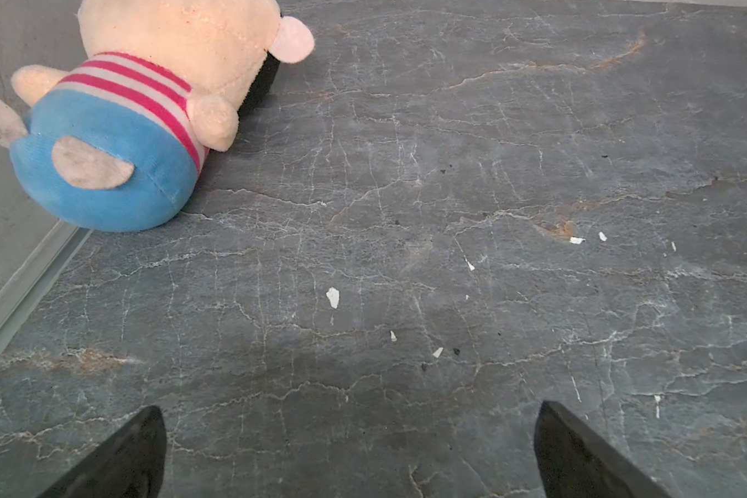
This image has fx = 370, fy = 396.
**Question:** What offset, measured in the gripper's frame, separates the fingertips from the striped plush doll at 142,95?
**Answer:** 0.100 m to the left / 0.057 m up / 0.128 m forward

